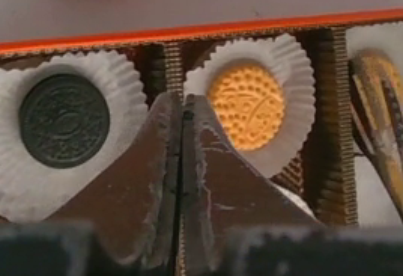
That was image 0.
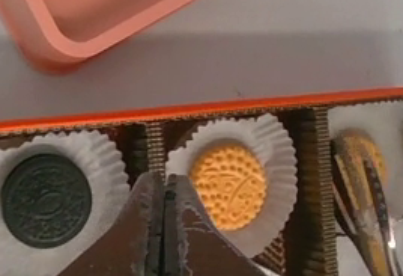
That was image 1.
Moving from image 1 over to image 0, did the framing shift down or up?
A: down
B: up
A
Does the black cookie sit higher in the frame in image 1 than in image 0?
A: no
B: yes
A
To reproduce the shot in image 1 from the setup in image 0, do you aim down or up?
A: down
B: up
B
